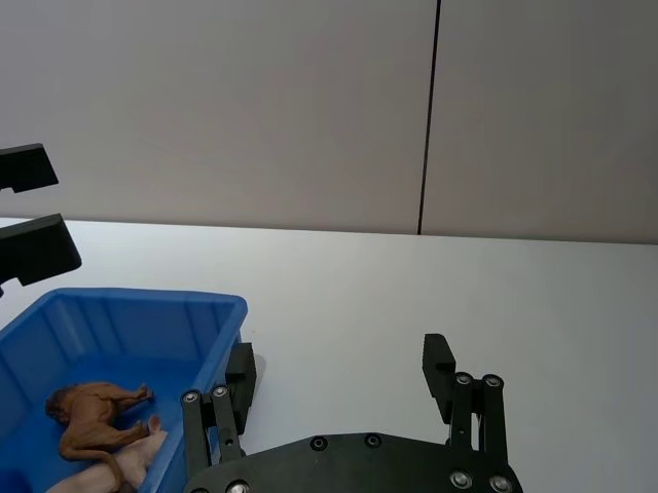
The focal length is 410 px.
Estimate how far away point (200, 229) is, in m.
0.585
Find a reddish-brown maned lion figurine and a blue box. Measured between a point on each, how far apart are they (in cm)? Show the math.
Reddish-brown maned lion figurine: at (87, 408), depth ≈ 28.3 cm
Blue box: at (168, 341), depth ≈ 35.5 cm
Difference across the image ≈ 4.2 cm
Depth difference = 35.5 - 28.3 = 7.2 cm
Straight-line distance = sqrt(difference across the image^2 + depth difference^2) = sqrt(4.2^2 + 7.2^2) = 8.3 cm
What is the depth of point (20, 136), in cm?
56.5
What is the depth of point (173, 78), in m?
0.500
